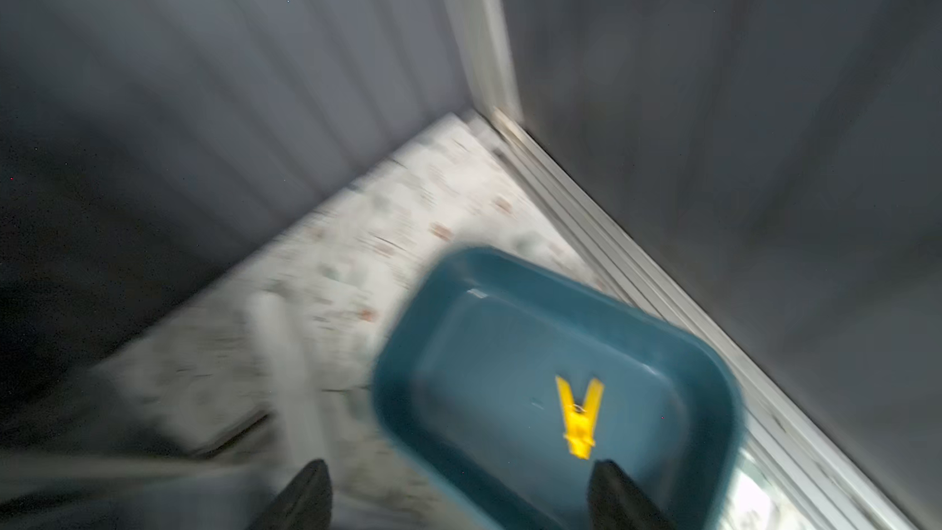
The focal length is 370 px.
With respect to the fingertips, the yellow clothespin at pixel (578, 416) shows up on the right side of the frame.
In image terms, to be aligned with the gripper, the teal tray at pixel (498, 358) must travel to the left.
